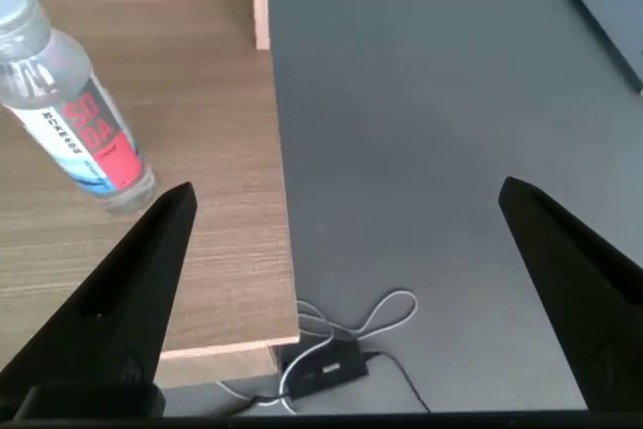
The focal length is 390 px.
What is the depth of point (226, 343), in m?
0.317
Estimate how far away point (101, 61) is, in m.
0.429
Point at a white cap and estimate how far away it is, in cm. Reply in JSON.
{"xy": [0, 25], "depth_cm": 20.2}
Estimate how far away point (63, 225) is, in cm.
34.6
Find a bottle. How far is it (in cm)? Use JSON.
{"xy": [37, 75], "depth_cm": 22.8}
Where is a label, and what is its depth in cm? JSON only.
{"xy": [80, 130], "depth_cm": 25.7}
